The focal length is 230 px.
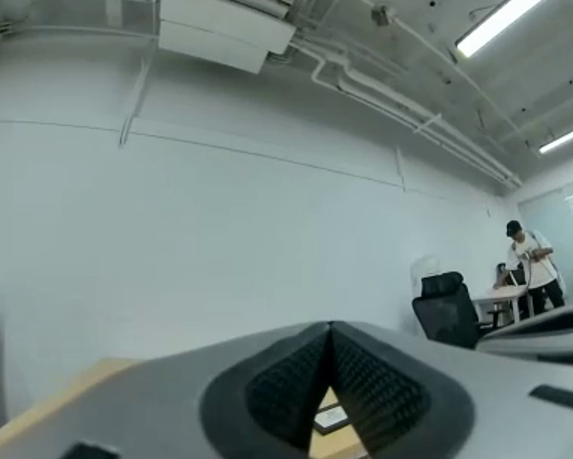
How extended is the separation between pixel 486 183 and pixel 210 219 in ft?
15.73

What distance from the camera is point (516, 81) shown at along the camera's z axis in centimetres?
156.0

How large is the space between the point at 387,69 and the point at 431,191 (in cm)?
143.7

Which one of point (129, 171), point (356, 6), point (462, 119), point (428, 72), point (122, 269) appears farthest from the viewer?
point (462, 119)

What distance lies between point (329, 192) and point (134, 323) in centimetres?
143.5

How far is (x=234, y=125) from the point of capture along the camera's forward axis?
1.49m

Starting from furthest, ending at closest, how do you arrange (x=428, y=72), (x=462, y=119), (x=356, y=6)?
(x=462, y=119), (x=428, y=72), (x=356, y=6)

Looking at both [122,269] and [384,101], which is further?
[384,101]

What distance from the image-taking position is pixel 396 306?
5.188 feet

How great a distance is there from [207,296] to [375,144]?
6.514 feet

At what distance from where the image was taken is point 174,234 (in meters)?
1.16

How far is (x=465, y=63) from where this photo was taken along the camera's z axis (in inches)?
62.78

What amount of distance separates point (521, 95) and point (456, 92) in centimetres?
100.7

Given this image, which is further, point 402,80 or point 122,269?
point 402,80

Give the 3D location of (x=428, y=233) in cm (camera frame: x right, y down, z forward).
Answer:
(142.0, 5.5, 199.5)

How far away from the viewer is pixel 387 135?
7.222 ft

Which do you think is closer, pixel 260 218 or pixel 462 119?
pixel 260 218

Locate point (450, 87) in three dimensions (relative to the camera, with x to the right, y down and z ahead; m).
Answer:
(1.999, -1.786, 2.035)

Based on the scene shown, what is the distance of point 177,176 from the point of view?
49.11 inches

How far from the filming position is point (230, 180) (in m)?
1.37

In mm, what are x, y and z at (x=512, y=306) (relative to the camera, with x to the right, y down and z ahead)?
(2365, 902, 1646)

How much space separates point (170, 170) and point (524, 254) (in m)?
3.40

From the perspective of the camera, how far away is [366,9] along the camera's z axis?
4.377ft
